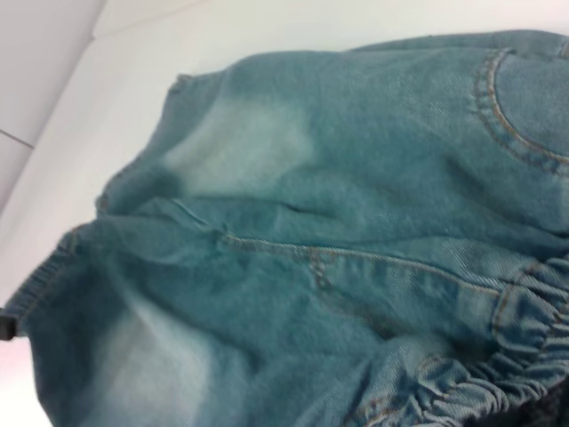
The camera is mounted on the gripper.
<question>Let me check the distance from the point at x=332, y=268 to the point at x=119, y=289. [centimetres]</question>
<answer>24.1 centimetres</answer>
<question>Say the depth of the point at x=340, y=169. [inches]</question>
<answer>14.2 inches</answer>
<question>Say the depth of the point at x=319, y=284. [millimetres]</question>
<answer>337 millimetres</answer>
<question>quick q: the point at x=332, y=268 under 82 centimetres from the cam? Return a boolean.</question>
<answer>true</answer>
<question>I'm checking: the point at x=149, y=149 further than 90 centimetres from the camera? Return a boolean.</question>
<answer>false</answer>
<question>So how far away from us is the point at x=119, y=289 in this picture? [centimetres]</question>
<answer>48.9 centimetres</answer>
